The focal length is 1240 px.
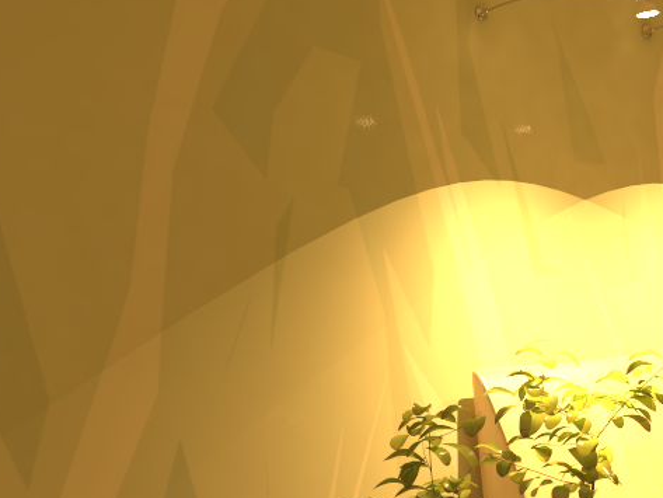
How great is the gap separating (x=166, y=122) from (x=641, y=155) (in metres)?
1.48

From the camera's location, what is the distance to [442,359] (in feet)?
9.88

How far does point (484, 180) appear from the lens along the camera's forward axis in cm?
317

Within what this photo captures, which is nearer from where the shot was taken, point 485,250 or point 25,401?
point 25,401

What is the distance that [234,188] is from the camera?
273 cm

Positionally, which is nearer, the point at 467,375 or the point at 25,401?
the point at 25,401

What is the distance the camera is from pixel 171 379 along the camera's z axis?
258 centimetres

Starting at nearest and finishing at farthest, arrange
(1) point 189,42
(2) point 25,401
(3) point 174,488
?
(2) point 25,401 → (3) point 174,488 → (1) point 189,42

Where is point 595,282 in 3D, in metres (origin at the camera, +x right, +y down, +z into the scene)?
(0.69, 0.09, 3.35)

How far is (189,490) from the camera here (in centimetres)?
256

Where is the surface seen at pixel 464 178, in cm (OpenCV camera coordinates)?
(33, -17, 313)

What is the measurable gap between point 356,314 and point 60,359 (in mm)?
747

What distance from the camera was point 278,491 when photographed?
2.69 metres

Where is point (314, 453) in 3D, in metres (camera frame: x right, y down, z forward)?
(-0.04, 0.46, 2.76)

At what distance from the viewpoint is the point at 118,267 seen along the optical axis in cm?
254

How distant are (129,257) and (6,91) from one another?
1.36ft

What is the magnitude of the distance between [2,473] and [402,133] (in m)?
1.28

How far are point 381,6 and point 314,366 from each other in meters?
0.90

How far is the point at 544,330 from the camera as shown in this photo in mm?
3221

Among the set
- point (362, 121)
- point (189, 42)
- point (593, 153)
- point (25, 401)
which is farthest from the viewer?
point (593, 153)

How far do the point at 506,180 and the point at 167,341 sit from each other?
3.52 ft

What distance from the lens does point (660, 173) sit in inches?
140

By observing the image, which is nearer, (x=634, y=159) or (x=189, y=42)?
(x=189, y=42)
